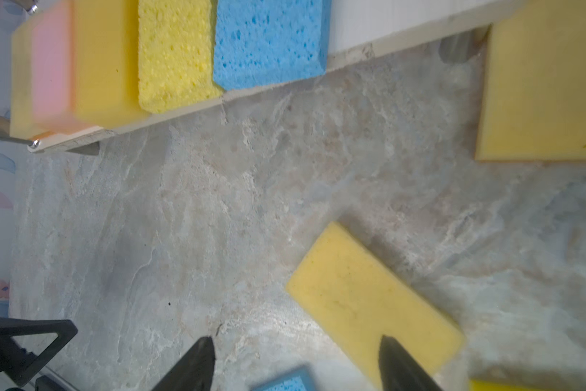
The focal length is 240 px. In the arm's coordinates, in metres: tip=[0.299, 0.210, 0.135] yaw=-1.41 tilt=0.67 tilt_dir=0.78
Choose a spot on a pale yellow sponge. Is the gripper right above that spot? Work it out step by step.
Pale yellow sponge: at (176, 19)
Going straight down, the gripper lands at: (348, 290)
Offset right in the picture ≈ -0.107 m
Offset up in the picture ≈ 0.190 m
Picture right, in the arm's axes = (cos(yaw), sin(yaw)) = (cos(-1.41), sin(-1.41)) = (0.160, -0.987)
Picture up, in the arm's axes = (-sin(yaw), cos(yaw)) = (0.987, 0.160)
Move = offset right × picture right + offset up × picture up = -0.107 × (0.160, -0.987) + 0.190 × (0.987, 0.160) = (0.170, 0.136) m
New position = tip + move = (0.299, 0.210) + (0.170, 0.136) = (0.469, 0.346) m
Distance to move = √(0.170² + 0.136²) = 0.218 m
Lined up (within 0.02 m)? 0.218 ≥ 0.02, so no
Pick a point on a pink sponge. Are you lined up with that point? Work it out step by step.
Pink sponge: at (53, 28)
Going straight down, the gripper lands at: (348, 290)
Offset right in the picture ≈ -0.250 m
Offset up in the picture ≈ 0.221 m
Picture right, in the arm's axes = (cos(yaw), sin(yaw)) = (cos(-1.41), sin(-1.41)) = (0.160, -0.987)
Picture up, in the arm's axes = (-sin(yaw), cos(yaw)) = (0.987, 0.160)
Move = offset right × picture right + offset up × picture up = -0.250 × (0.160, -0.987) + 0.221 × (0.987, 0.160) = (0.178, 0.282) m
New position = tip + move = (0.299, 0.210) + (0.178, 0.282) = (0.477, 0.492) m
Distance to move = √(0.178² + 0.282²) = 0.333 m
Lined up (within 0.02 m)? 0.333 ≥ 0.02, so no
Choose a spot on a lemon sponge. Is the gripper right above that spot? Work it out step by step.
Lemon sponge: at (570, 65)
Going straight down, the gripper lands at: (348, 290)
Offset right in the picture ≈ 0.128 m
Offset up in the picture ≈ 0.128 m
Picture right, in the arm's axes = (cos(yaw), sin(yaw)) = (cos(-1.41), sin(-1.41)) = (0.160, -0.987)
Picture up, in the arm's axes = (-sin(yaw), cos(yaw)) = (0.987, 0.160)
Move = offset right × picture right + offset up × picture up = 0.128 × (0.160, -0.987) + 0.128 × (0.987, 0.160) = (0.147, -0.106) m
New position = tip + move = (0.299, 0.210) + (0.147, -0.106) = (0.446, 0.104) m
Distance to move = √(0.147² + (-0.106)²) = 0.181 m
Lined up (within 0.02 m)? 0.181 ≥ 0.02, so no
